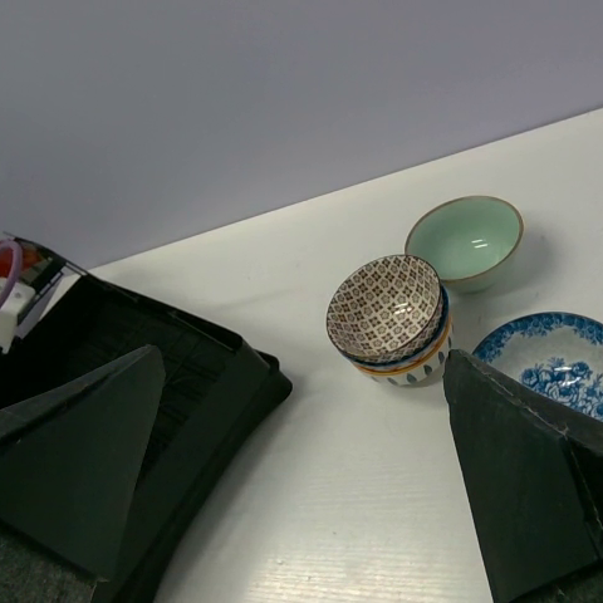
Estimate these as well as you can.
If you guide a person facing the camera toward the blue-and-white floral bowl at <572, 358> by clock directions, with 12 straight ahead, is it closer to 9 o'clock or 3 o'clock? -> 9 o'clock
Is a left pan the correct fix for the mint green bowl at <467, 238> being off-centre? -> no
To push the blue-and-white floral bowl at <572, 358> off the farther of the photo's left and right edges, which side of it do I poke, right or left? -> right
